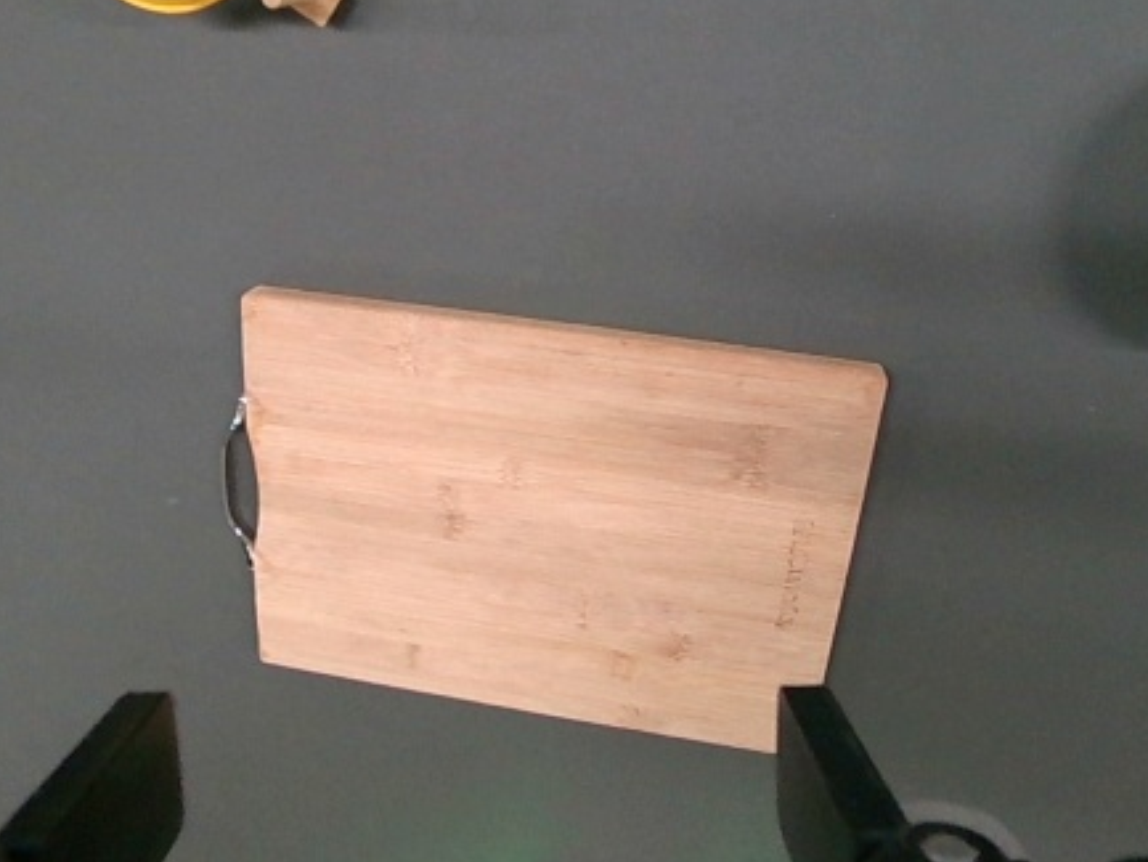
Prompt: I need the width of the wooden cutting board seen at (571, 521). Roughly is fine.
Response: 32 cm

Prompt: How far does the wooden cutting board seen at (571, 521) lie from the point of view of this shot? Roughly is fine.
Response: 55 cm

